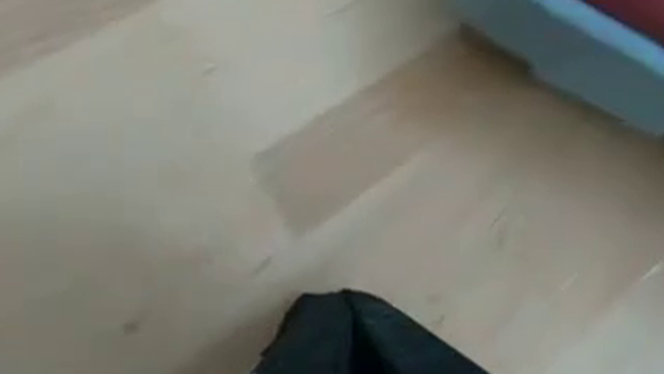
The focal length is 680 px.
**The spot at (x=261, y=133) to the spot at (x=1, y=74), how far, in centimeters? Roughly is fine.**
That's roughly 4 cm.

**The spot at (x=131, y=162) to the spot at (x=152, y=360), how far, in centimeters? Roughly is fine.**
That's roughly 3 cm.

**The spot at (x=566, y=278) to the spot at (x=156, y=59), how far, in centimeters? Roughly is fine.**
That's roughly 8 cm.

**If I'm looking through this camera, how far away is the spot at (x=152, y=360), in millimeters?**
Maybe 96 mm.

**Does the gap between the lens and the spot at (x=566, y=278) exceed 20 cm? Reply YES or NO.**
NO

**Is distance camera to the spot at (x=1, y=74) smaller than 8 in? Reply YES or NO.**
YES

